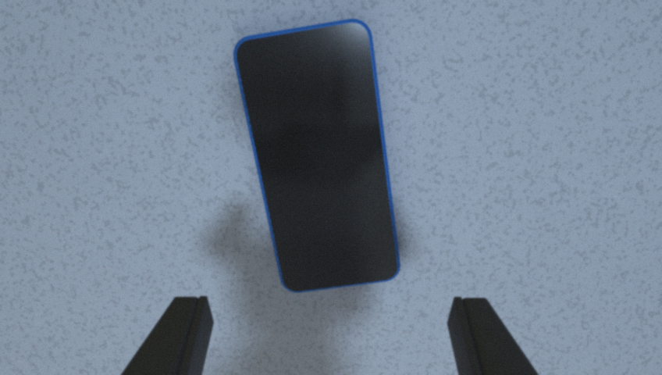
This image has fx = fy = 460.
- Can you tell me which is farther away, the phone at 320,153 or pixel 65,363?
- pixel 65,363
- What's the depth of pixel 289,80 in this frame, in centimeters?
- 24 centimeters
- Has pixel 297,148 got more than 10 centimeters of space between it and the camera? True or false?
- true
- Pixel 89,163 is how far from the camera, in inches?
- 10 inches
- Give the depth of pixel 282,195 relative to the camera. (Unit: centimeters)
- 26 centimeters
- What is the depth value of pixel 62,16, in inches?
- 9 inches
